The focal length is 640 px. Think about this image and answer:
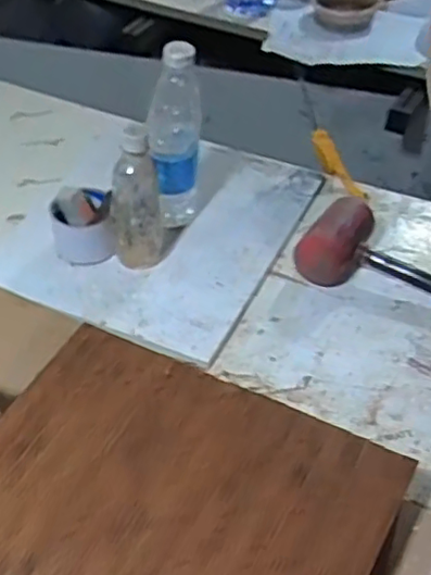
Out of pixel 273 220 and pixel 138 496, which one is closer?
pixel 138 496

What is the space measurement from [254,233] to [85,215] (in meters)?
0.217

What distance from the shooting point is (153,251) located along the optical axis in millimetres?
797

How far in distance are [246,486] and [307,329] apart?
273 mm

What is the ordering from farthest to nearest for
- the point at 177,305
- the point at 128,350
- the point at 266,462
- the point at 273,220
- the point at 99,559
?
the point at 273,220 → the point at 177,305 → the point at 128,350 → the point at 266,462 → the point at 99,559

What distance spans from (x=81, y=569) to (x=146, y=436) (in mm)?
136

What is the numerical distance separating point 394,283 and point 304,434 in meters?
0.312

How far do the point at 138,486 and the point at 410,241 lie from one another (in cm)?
51.3

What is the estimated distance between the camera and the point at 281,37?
129.1cm

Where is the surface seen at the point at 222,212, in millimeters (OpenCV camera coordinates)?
(7, -90, 889)

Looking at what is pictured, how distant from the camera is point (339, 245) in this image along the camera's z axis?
0.785 m

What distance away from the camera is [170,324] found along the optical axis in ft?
2.434

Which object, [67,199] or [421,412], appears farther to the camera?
[67,199]

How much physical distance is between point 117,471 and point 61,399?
10.1 centimetres

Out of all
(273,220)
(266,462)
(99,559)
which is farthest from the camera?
(273,220)

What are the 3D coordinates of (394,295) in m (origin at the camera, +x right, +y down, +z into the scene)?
(0.214, 0.015, 0.800)

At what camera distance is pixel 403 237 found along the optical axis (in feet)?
2.854

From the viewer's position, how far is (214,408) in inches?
22.80

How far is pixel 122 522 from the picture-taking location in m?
0.499

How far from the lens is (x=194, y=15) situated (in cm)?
135.4

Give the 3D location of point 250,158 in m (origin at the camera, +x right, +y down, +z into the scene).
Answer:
(0.047, -0.172, 0.983)

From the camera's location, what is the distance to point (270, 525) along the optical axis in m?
0.498

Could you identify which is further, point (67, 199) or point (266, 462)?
point (67, 199)
